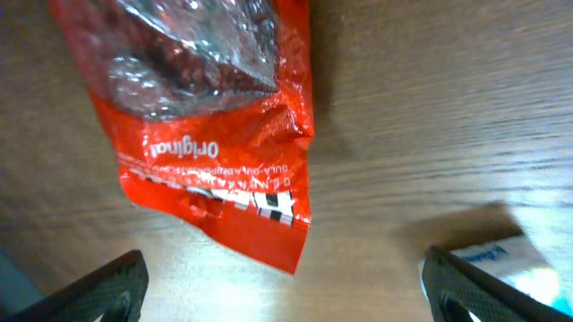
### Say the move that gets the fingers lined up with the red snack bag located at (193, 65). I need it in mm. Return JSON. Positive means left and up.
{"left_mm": 33, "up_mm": 57}

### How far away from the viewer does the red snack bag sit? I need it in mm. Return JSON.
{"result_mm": 105}

